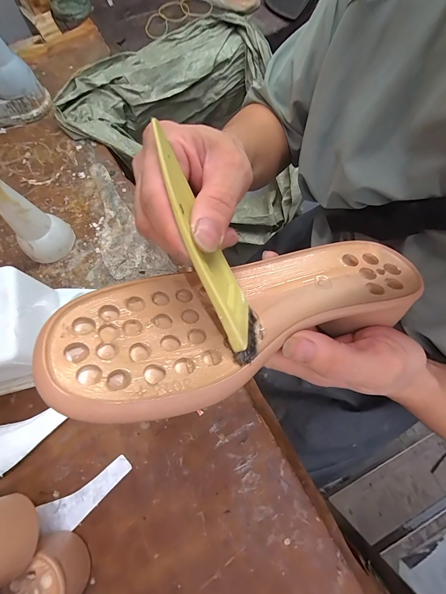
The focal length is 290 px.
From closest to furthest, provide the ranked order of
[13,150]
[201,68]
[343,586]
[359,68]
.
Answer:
1. [359,68]
2. [343,586]
3. [13,150]
4. [201,68]

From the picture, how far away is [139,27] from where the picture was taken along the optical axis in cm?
60.9

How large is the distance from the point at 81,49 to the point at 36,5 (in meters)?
0.181

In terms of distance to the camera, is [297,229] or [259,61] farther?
[259,61]

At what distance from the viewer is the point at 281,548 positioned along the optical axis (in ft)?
0.991

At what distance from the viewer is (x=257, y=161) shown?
0.930 feet

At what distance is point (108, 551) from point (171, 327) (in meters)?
0.292

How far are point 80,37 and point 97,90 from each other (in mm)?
184

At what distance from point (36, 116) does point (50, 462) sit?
559mm

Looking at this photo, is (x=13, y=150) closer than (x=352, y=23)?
No

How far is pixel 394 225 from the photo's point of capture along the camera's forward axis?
0.260 metres

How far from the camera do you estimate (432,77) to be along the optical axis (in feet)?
0.648

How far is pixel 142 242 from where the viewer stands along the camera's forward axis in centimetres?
42.5

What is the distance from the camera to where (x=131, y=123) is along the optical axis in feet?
1.865

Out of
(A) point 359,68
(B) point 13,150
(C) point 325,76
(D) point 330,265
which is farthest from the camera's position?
(B) point 13,150

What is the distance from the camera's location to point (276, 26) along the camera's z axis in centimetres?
60.0

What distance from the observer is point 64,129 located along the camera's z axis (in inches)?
19.09

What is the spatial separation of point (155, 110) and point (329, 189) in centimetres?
45.5

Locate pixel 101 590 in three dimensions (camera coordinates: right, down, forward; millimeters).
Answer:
(-125, 301, 294)

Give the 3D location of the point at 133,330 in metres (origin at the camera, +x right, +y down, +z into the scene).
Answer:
(-0.055, 0.021, 0.174)

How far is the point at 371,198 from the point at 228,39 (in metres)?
0.548

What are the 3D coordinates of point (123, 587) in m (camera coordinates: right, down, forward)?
(-0.102, 0.298, 0.293)

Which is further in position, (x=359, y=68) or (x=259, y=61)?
(x=259, y=61)
